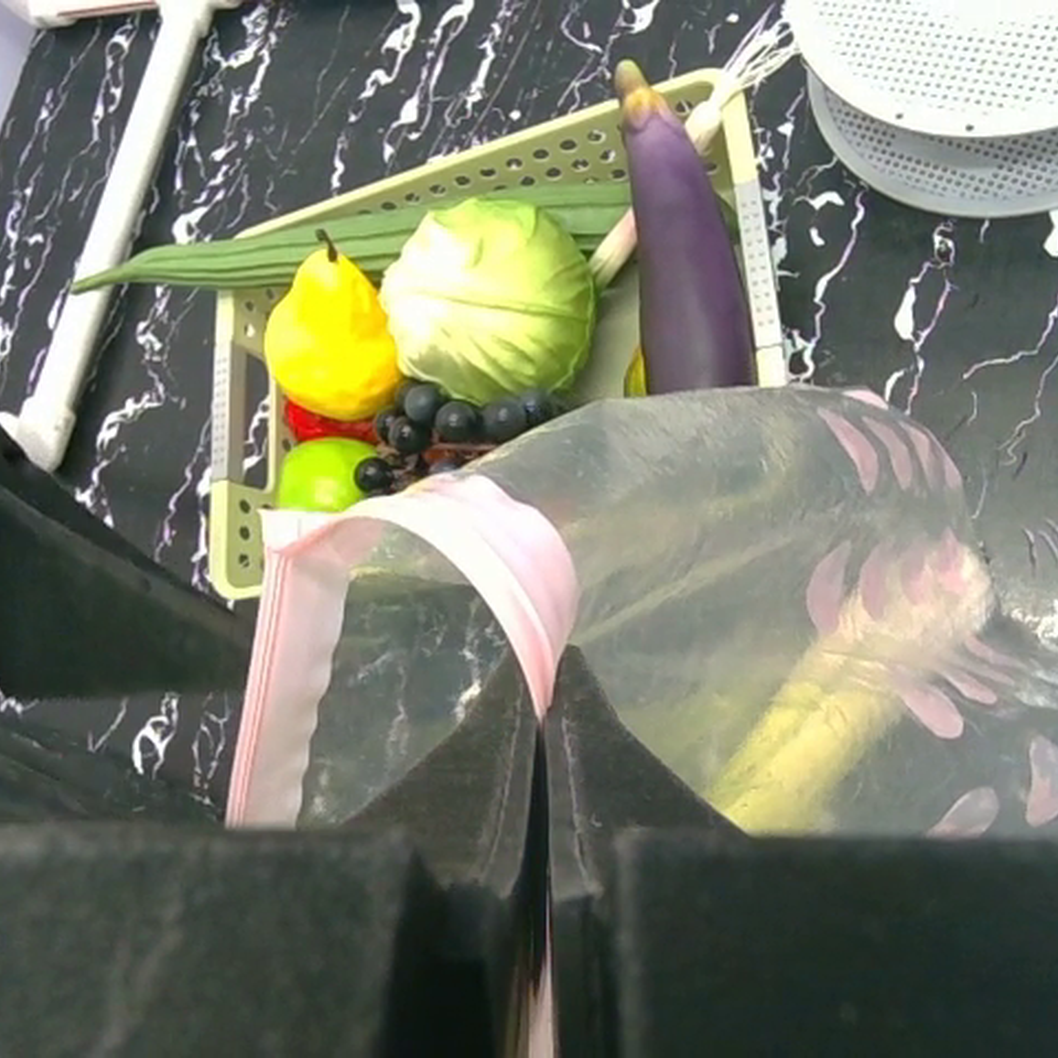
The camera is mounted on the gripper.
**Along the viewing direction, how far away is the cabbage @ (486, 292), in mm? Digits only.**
414

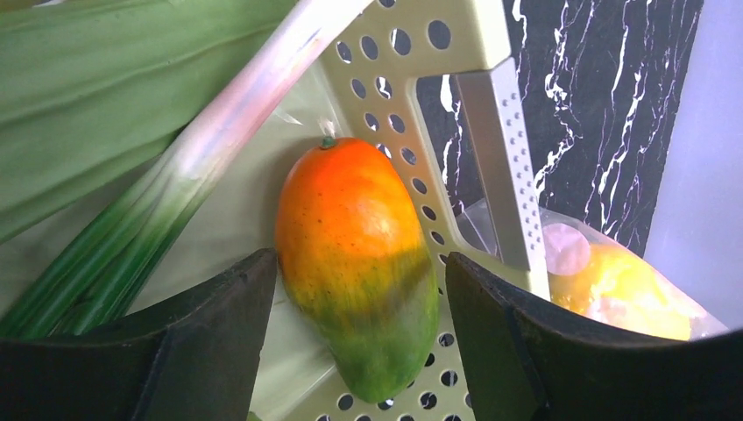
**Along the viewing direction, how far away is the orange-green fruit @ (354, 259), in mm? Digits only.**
133

